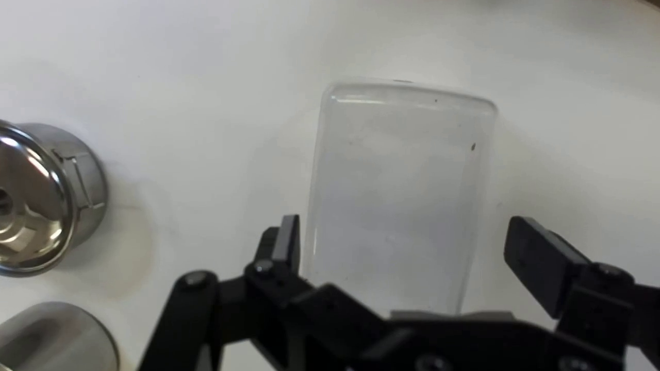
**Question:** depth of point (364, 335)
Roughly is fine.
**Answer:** ~8 cm.

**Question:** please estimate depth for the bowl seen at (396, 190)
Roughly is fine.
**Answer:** ~24 cm.

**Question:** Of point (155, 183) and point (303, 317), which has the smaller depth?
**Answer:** Point (303, 317).

